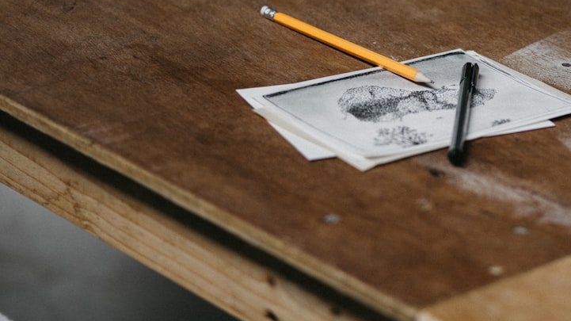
the paper with small print at <405, 109> camera range	116.3 centimetres.
the black pen at <462, 112> grip opening	1.0 centimetres.
camera range to the black pen at <462, 112>	113.7 centimetres.
distance between the black pen at <462, 112> and the paper with small print at <405, 109>	5.2 centimetres.
